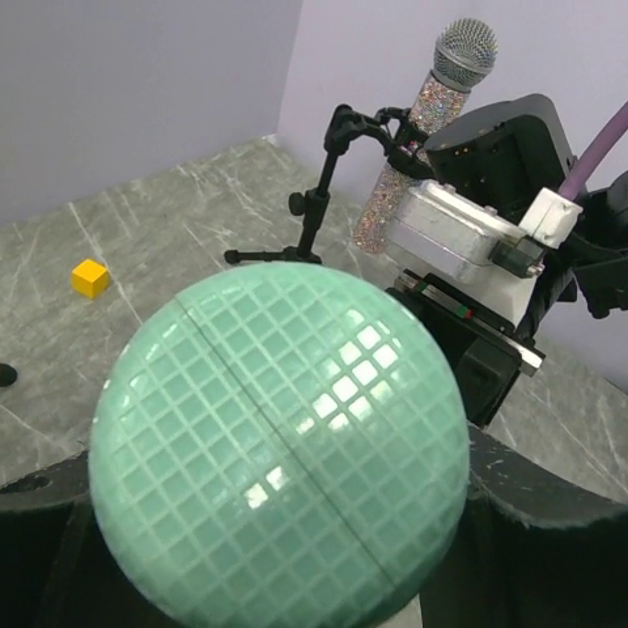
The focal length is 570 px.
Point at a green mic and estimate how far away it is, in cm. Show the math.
Pixel: (280, 432)
Opposite edges: (90, 445), (467, 445)
Apparent size = 467 - 90 = 377 px
Physical size ≈ 4.9 cm
Distance from the camera = focal length * physical size / apparent size = 570 * 4.9 / 377 = 7.4 cm
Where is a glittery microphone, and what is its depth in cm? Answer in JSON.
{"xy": [465, 52], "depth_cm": 44.3}
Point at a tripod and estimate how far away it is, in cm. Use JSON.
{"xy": [353, 124], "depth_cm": 46.7}
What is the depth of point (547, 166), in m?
0.291
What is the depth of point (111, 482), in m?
0.068
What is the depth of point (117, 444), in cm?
6.9
